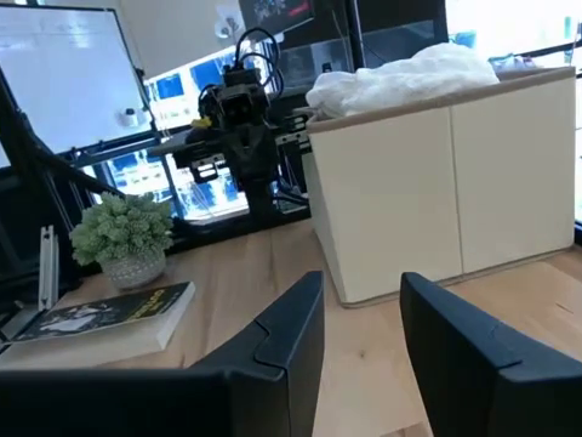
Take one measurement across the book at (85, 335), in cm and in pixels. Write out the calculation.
Real span ≈ 21.9 cm
Edge pixels: (2, 353), (183, 314)
Span in the image = √((183 - 2)² + (353 - 314)²) = 185 px
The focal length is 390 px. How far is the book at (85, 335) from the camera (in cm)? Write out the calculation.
Distance from the camera = focal length · real span / span in the image = 390 · 21.9 / 185 = 46.2 cm
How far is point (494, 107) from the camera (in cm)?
41.7
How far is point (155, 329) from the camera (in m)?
0.45
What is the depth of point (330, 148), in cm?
39.7
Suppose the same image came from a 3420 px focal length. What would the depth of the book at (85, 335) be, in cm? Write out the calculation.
Distance from the camera = focal length · real span / span in the image = 3420 · 21.9 / 185 = 404.9 cm
